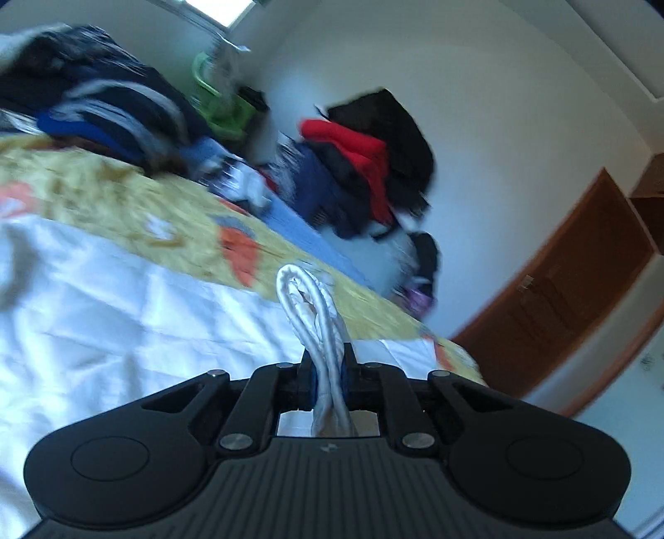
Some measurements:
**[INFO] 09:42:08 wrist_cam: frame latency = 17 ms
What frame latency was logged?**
17 ms

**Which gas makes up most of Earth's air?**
Nitrogen

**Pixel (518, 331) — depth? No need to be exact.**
around 2.0 m

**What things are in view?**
Gripper, white cord loop, bed, piles of clothes, door, window

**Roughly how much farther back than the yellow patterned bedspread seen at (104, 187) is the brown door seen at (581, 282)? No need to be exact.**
around 1.4 m

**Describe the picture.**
A black gripper with a looped white cord at its jaws faces a bed with a yellow patterned cover, a white quilted cloth and heaps of clothes, in a tilted view of a room.

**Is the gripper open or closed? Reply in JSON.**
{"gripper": "closed"}

